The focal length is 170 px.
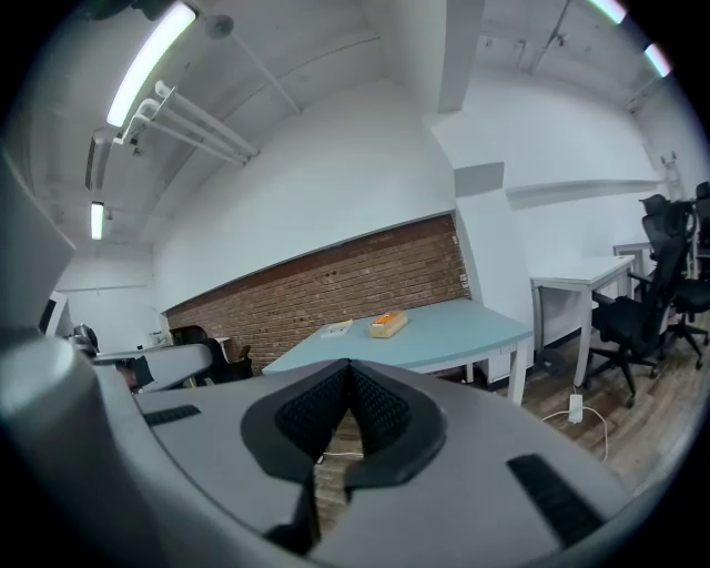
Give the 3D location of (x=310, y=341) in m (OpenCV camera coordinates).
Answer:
(-0.296, 0.422, 1.088)

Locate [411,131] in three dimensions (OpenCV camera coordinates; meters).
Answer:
(0.489, -1.260, 1.118)

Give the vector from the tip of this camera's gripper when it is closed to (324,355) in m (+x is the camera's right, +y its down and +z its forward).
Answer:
(-0.140, 0.335, 0.698)

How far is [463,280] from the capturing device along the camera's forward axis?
1201mm

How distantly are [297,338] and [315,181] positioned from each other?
151.0 centimetres

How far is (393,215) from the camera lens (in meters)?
1.197

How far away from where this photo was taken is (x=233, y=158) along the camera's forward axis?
4.858 ft

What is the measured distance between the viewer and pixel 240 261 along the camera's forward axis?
1611 millimetres

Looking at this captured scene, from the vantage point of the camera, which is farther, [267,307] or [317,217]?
[267,307]

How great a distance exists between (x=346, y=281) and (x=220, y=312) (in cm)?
189.0

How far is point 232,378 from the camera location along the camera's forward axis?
1212 mm

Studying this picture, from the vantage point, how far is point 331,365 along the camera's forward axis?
97 millimetres

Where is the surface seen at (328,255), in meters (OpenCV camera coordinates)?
(-0.220, -0.211, 1.486)

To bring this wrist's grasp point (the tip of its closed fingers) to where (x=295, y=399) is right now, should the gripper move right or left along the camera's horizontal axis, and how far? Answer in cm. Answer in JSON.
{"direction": "left", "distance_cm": 1.8}

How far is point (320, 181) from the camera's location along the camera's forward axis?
4.396 ft

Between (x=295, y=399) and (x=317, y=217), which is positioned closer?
(x=295, y=399)

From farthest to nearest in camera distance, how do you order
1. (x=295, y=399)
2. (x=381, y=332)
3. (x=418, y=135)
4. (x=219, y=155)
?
(x=219, y=155) > (x=418, y=135) > (x=381, y=332) > (x=295, y=399)

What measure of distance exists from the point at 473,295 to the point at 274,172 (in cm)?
215.6

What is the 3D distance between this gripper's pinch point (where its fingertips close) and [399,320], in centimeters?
88.5

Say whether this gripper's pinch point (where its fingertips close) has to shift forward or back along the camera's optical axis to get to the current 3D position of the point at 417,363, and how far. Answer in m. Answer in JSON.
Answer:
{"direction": "forward", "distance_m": 0.438}

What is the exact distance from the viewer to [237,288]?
181.5cm

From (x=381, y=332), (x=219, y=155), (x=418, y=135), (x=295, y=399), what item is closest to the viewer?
(x=295, y=399)

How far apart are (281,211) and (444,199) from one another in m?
1.401

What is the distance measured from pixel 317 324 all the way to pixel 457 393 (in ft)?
5.153

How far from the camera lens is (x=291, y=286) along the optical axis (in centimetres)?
160.3

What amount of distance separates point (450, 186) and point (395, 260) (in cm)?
69.4

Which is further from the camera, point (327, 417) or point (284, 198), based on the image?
point (284, 198)
